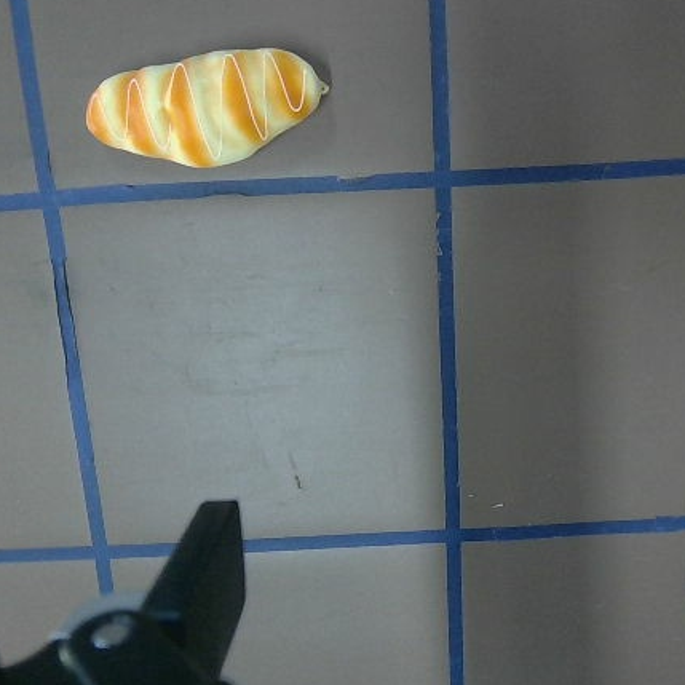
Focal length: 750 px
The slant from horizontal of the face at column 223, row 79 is 18 deg.
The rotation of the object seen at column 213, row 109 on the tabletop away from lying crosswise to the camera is 13 deg.
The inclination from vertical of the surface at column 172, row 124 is 75 deg.
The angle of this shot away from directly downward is 15 deg.
